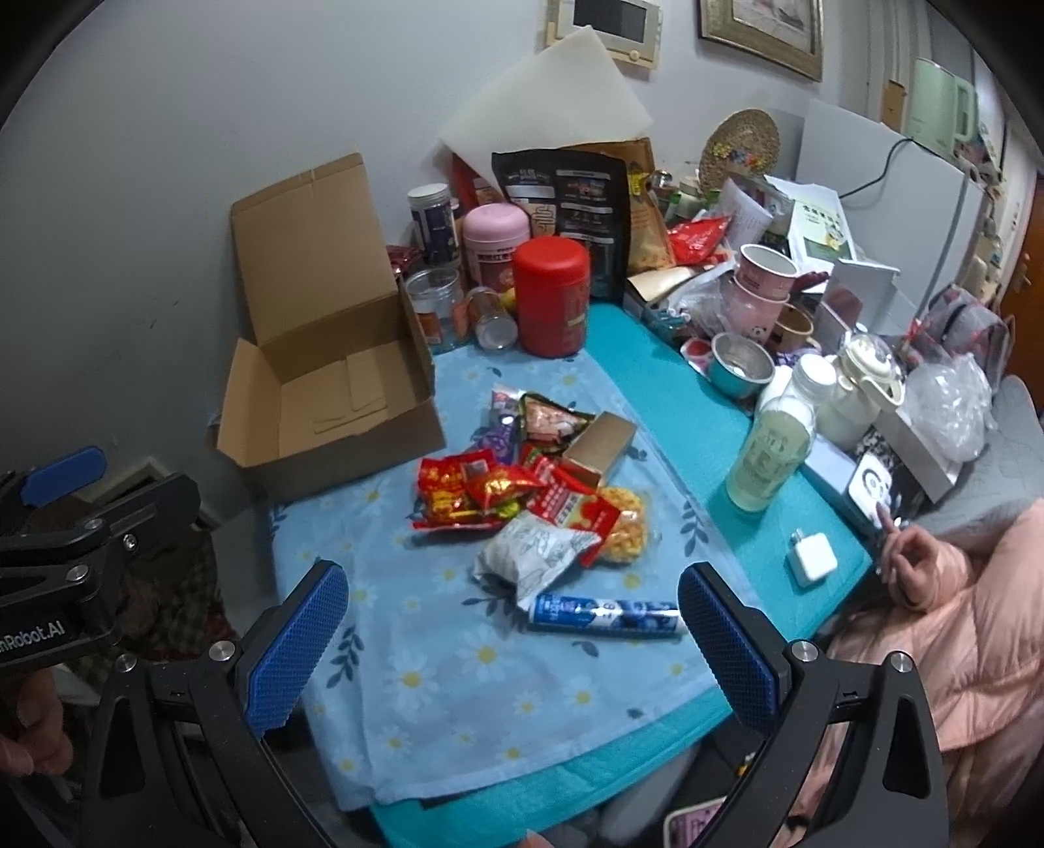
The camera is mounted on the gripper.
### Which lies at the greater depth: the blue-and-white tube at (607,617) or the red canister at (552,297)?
the red canister

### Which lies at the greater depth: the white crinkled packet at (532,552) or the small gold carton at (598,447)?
the small gold carton

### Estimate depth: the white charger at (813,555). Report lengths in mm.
321mm

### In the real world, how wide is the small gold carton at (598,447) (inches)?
1.9in

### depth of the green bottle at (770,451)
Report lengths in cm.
31.7cm

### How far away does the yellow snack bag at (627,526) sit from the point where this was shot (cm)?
36.7cm

